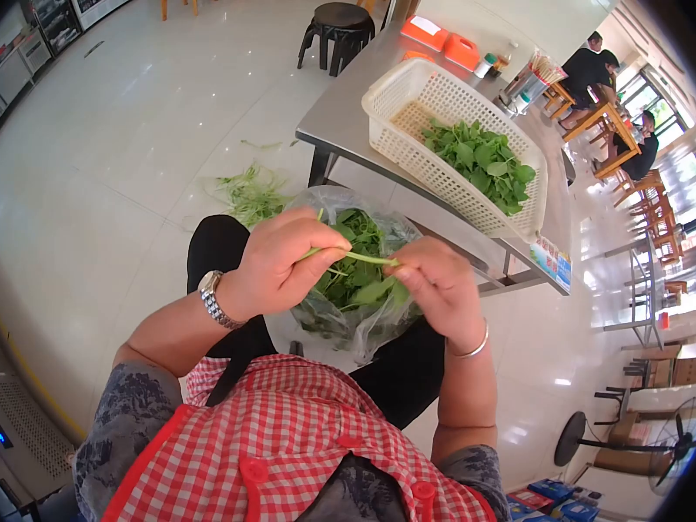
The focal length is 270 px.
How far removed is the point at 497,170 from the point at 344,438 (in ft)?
1.722

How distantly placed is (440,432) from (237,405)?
0.306m

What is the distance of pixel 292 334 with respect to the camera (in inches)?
34.21

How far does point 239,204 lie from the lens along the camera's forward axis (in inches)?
36.52

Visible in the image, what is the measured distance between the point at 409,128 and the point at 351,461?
1.935 ft

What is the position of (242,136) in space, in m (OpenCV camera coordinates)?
(-0.475, -0.582, 1.075)

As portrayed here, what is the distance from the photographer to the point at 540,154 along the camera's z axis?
0.463 m

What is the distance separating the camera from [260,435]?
0.188m

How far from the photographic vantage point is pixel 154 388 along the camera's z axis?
0.613 ft

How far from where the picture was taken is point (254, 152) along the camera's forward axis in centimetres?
105.2

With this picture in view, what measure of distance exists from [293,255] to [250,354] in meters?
0.326

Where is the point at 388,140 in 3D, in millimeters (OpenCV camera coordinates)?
(72, -204, 421)

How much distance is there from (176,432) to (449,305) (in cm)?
26.4

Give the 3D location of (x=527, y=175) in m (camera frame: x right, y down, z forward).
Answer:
(0.389, -0.184, 0.459)

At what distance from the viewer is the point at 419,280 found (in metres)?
0.243

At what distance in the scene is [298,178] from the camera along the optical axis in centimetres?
108.5

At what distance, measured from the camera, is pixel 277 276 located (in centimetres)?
20.2

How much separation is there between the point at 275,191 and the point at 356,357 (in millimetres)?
750
